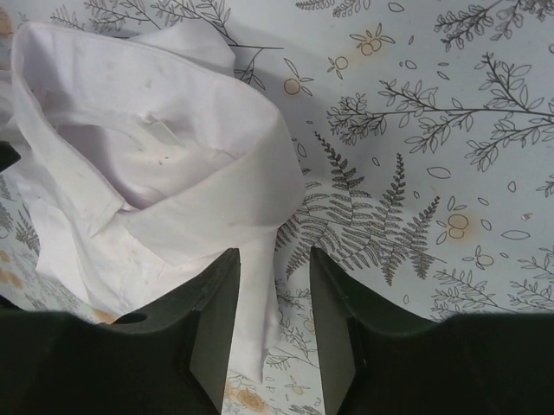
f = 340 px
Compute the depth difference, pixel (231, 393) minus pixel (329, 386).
about 23.3 centimeters
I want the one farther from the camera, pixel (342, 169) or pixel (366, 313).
pixel (342, 169)
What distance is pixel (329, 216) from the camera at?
about 19.5 centimeters
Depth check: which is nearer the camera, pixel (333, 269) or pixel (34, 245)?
pixel (333, 269)
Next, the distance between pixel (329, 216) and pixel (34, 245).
about 35.5 centimeters
